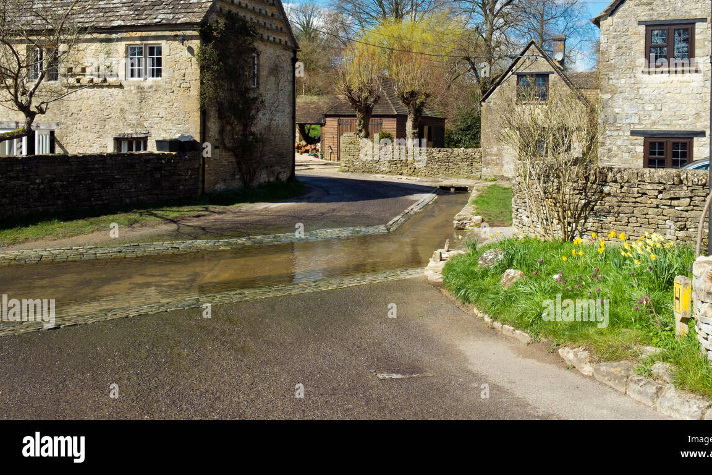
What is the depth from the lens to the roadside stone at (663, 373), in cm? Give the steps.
Opposite edges: (650, 372), (673, 372)
Physical span across the line of sight ≈ 23.9 cm
Apparent span = 673 − 650 = 23 px
Focal length ≈ 580 px
Distance from the camera = focal length × physical span ÷ apparent span = 580 × 23.9 ÷ 23 = 602.7 cm
